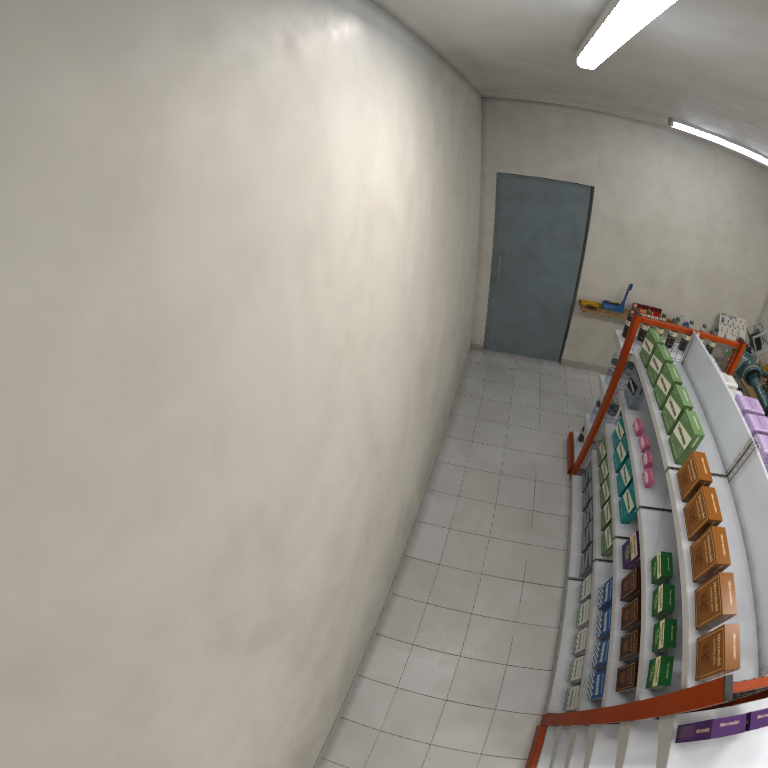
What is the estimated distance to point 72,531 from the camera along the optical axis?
10.17 inches

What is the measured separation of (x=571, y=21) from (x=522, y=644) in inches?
113.59

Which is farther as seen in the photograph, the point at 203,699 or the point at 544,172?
the point at 544,172

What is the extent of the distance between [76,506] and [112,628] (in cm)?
18.2

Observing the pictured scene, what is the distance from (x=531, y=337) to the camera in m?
3.918

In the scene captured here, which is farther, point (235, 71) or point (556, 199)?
point (556, 199)

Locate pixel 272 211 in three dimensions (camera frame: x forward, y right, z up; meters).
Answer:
(0.499, -0.170, 0.263)

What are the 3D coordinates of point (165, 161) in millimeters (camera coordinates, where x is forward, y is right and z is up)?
(297, -237, 241)

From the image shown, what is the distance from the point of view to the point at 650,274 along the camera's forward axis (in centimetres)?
291.8

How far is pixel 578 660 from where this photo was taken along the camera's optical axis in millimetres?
1452

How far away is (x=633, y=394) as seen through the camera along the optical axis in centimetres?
185.8

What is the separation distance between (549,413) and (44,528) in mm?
3688

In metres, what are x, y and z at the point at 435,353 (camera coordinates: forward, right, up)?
(2.031, 0.288, 0.170)

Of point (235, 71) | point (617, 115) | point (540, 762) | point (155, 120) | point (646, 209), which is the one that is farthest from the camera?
point (646, 209)

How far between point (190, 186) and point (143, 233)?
0.285ft

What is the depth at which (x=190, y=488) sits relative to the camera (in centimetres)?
43.7

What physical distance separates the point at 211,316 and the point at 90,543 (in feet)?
1.033

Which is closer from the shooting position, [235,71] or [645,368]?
[235,71]

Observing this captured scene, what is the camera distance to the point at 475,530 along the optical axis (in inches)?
97.20

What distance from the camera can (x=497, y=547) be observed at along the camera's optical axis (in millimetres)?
2341

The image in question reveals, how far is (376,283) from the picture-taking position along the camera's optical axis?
975 millimetres

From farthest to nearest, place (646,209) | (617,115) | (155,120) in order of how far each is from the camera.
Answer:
1. (646,209)
2. (617,115)
3. (155,120)

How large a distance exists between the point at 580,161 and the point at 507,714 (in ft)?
13.892
